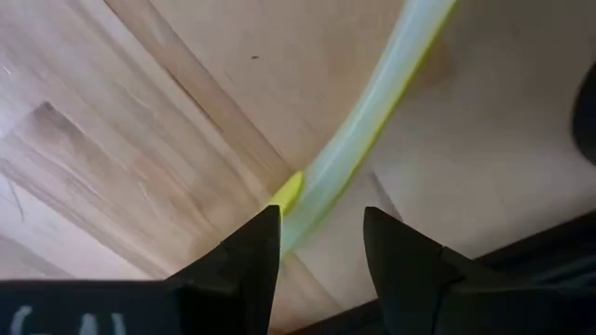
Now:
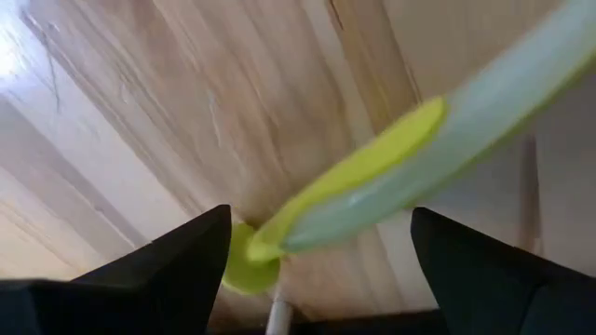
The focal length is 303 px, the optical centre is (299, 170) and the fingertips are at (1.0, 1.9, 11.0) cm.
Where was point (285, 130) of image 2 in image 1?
[206, 202]
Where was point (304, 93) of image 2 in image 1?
[212, 175]
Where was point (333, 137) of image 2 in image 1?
[241, 199]
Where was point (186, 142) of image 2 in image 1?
[131, 221]
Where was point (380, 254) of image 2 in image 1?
[307, 273]
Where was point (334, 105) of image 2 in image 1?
[235, 180]
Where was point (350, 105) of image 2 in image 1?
[245, 177]
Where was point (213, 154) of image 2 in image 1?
[155, 225]
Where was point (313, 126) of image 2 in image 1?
[225, 195]
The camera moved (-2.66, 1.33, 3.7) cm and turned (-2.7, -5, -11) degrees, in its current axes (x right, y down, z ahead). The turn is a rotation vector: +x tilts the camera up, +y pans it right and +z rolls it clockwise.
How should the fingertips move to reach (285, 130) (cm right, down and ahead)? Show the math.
In image 1: (206, 202)
Lens distortion: small
With the camera's turn undone = (206, 202) rotated by (2.7, 5, 11) degrees = (231, 172)
Disparity in x = 231 - 285 = -54 px
Pixels from centre = 231 - 299 = -68 px
Depth = (focal length * move right - pixels from centre * move ahead) / disparity = (303 * (-2.66) - (-68) * 3.7) / (-54) = (-805.98 - (-251.6)) / (-54) = -554.38 / (-54) = 10.3 cm
Right of the camera = (x - centre x) * depth / focal length = (285 - 299) * 10.3 / 303 = -0.5 cm
Down from the camera = (y - centre y) * depth / focal length = (130 - 170) * 10.3 / 303 = -1.4 cm
Offset = (right, down, depth) - fingertips = (-0.5, -1.4, 10.3) - (1.0, 1.9, 11.0) = (-1.5, -3.3, -0.7) cm
If I closed now, would that point be between the fingertips? no
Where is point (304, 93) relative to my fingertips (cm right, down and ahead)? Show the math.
In image 1: (212, 175)
Lens distortion: small
With the camera's turn undone = (212, 175) rotated by (2.7, 5, 11) degrees = (242, 147)
Disparity in x = 242 - 304 = -62 px
Pixels from centre = 242 - 299 = -57 px
Depth = (focal length * move right - pixels from centre * move ahead) / disparity = (303 * (-2.66) - (-57) * 3.7) / (-62) = (-805.98 - (-210.9)) / (-62) = -595.08 / (-62) = 9.6 cm
Right of the camera = (x - centre x) * depth / focal length = (304 - 299) * 9.6 / 303 = 0.2 cm
Down from the camera = (y - centre y) * depth / focal length = (93 - 170) * 9.6 / 303 = -2.4 cm
Offset = (right, down, depth) - fingertips = (0.2, -2.4, 9.6) - (1.0, 1.9, 11.0) = (-0.8, -4.3, -1.4) cm
If I closed now, would that point be between the fingertips? no
